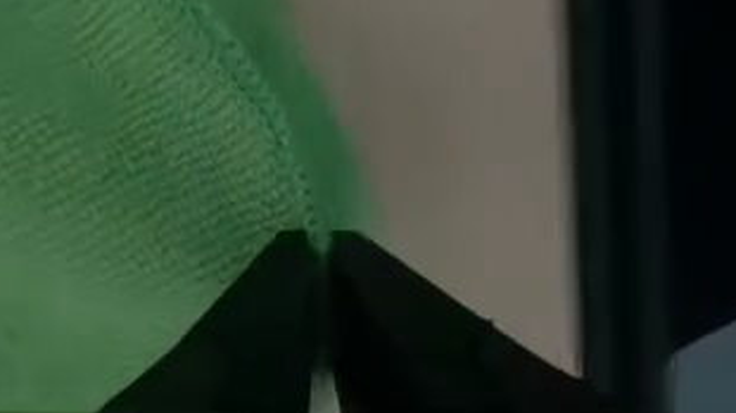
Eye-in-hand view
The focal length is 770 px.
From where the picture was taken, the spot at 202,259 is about 12.6 centimeters away.
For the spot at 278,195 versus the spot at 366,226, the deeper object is the spot at 366,226.
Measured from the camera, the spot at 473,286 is 16.9 centimeters away.
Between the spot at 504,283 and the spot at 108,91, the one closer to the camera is the spot at 108,91.
